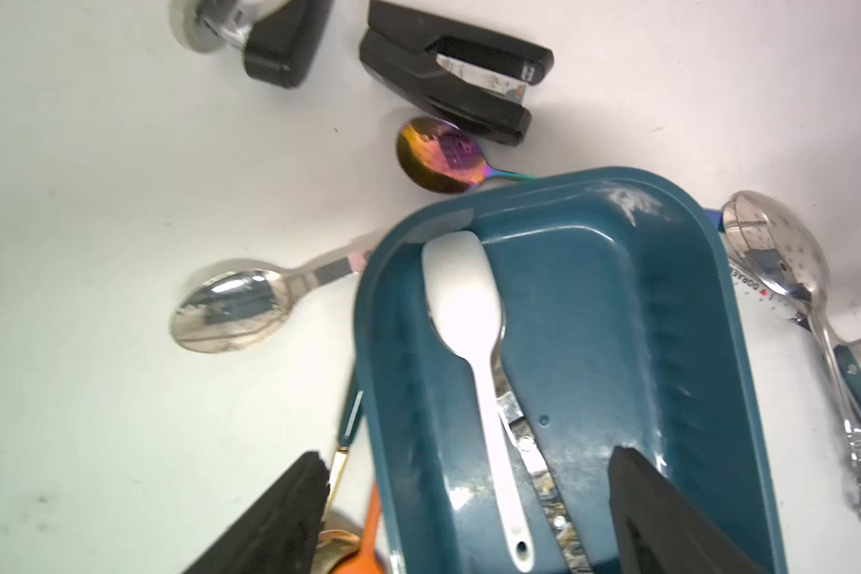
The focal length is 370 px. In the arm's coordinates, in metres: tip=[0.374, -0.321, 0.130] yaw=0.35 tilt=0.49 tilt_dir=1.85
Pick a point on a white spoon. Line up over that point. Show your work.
White spoon: at (464, 303)
Going straight down, the gripper lands at: (465, 366)
Error right in the picture: about -0.001 m
Error up in the picture: about 0.031 m
Picture right, in the arm's axes = (cos(yaw), sin(yaw)) = (cos(0.35), sin(0.35)) = (0.939, 0.343)
Picture up, in the arm's axes = (-sin(yaw), cos(yaw)) = (-0.343, 0.939)
Move = error right * picture right + error up * picture up = -0.001 * (0.939, 0.343) + 0.031 * (-0.343, 0.939) = (-0.012, 0.029) m
Goal = tip + move = (0.374, -0.321) + (-0.012, 0.029) = (0.362, -0.292) m
Distance to move = sqrt((-0.012)^2 + 0.029^2) = 0.031 m
Lined up before the move (within 0.02 m)? 0.031 >= 0.02, so no
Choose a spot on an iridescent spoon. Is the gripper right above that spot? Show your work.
Iridescent spoon: at (442, 161)
Going straight down, the gripper lands at: (465, 366)
Error right in the picture: about -0.013 m
Error up in the picture: about 0.104 m
Picture right, in the arm's axes = (cos(yaw), sin(yaw)) = (cos(0.35), sin(0.35)) = (0.939, 0.343)
Picture up, in the arm's axes = (-sin(yaw), cos(yaw)) = (-0.343, 0.939)
Move = error right * picture right + error up * picture up = -0.013 * (0.939, 0.343) + 0.104 * (-0.343, 0.939) = (-0.048, 0.093) m
Goal = tip + move = (0.374, -0.321) + (-0.048, 0.093) = (0.326, -0.228) m
Distance to move = sqrt((-0.048)^2 + 0.093^2) = 0.105 m
Lined up (within 0.02 m)? 0.105 >= 0.02, so no
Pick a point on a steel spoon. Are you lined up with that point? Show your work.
Steel spoon: at (772, 242)
Going straight down, the gripper lands at: (465, 366)
Error right in the picture: about 0.185 m
Error up in the picture: about 0.062 m
Picture right, in the arm's axes = (cos(yaw), sin(yaw)) = (cos(0.35), sin(0.35)) = (0.939, 0.343)
Picture up, in the arm's axes = (-sin(yaw), cos(yaw)) = (-0.343, 0.939)
Move = error right * picture right + error up * picture up = 0.185 * (0.939, 0.343) + 0.062 * (-0.343, 0.939) = (0.152, 0.122) m
Goal = tip + move = (0.374, -0.321) + (0.152, 0.122) = (0.526, -0.199) m
Distance to move = sqrt(0.152^2 + 0.122^2) = 0.195 m
Lined up (within 0.02 m)? 0.195 >= 0.02, so no
